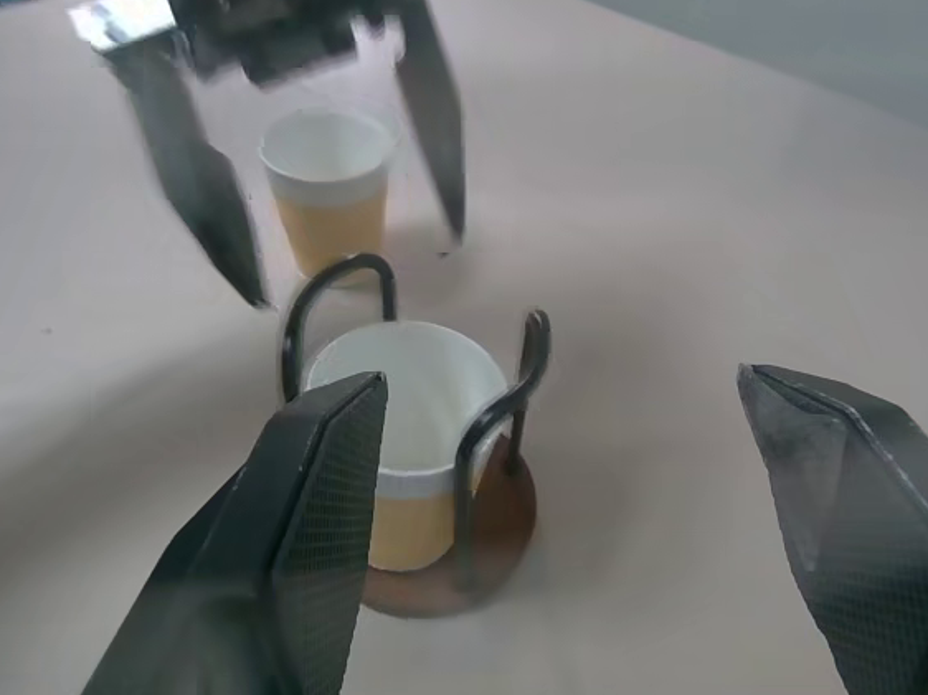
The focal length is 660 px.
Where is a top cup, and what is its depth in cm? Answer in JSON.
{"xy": [324, 157], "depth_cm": 37.4}
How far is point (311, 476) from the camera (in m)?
0.07
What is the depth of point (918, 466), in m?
0.07
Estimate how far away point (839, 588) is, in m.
0.07
